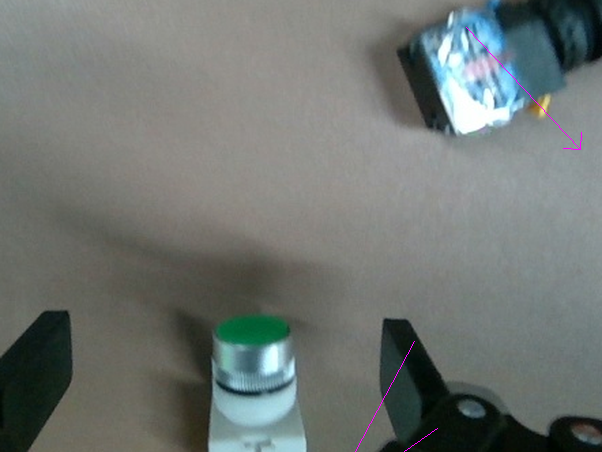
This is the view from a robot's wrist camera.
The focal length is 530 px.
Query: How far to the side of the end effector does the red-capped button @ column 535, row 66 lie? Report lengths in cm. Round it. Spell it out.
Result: Ten centimetres to the right.
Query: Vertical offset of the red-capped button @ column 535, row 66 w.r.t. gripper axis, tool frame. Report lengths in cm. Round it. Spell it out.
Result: Nine centimetres up.
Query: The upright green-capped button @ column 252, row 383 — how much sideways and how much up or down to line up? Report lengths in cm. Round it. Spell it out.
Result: One centimetre to the right, one centimetre down.
